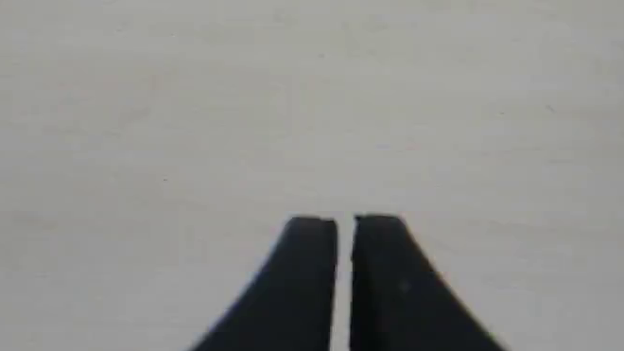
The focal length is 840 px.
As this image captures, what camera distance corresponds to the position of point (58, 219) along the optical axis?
34.7cm

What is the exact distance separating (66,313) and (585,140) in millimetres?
284

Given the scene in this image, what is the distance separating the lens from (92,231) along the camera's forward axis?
13.62 inches

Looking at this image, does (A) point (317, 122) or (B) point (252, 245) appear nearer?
(B) point (252, 245)

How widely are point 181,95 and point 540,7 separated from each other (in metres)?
0.276

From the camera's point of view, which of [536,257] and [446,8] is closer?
[536,257]

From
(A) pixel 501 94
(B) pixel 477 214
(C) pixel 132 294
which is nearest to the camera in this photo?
(C) pixel 132 294

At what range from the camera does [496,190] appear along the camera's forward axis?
412 millimetres

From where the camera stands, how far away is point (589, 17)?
0.569 metres

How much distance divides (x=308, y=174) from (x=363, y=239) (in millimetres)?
284

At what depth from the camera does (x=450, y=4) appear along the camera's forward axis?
0.545 m

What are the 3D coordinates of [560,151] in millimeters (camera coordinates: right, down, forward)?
(131, -12, 446)

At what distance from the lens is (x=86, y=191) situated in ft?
1.187

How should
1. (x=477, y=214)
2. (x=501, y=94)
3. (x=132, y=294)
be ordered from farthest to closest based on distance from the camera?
(x=501, y=94) → (x=477, y=214) → (x=132, y=294)

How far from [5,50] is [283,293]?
36.9cm

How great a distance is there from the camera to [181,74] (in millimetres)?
434

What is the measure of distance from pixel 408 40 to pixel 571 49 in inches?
4.33

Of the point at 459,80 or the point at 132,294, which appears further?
the point at 459,80

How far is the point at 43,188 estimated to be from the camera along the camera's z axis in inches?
14.10

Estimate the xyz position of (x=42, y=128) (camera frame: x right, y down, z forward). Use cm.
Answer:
(-12.2, -2.2, 38.5)

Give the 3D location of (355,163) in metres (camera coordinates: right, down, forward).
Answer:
(0.021, -0.006, 0.408)

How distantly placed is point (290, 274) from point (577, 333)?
28.4 centimetres

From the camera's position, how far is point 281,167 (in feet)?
1.295
